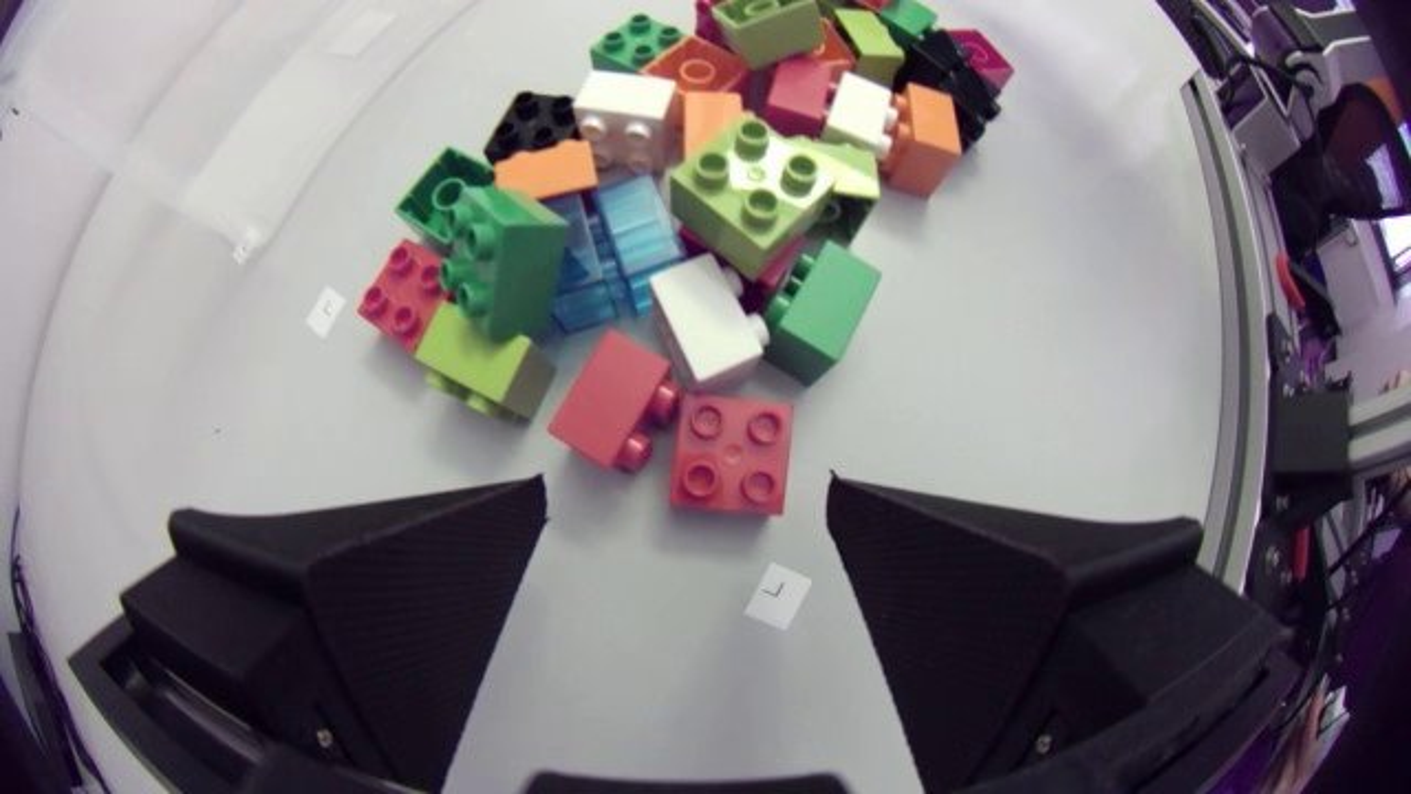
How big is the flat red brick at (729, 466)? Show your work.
Physical size ≈ 3.1 cm
Edges: (725, 510), (736, 398)
Apparent size = √((736 - 725)² + (510 - 398)²) = 113 px
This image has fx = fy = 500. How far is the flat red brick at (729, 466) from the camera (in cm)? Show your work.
Distance = focal length × physical size / apparent size = 500 × 3.1 / 113 = 13.7 cm
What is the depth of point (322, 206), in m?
0.178
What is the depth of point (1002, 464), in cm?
15.1
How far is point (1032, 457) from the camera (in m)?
0.152
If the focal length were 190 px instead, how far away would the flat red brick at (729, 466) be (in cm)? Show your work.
Distance = focal length × physical size / apparent size = 190 × 3.1 / 113 = 5.2 cm
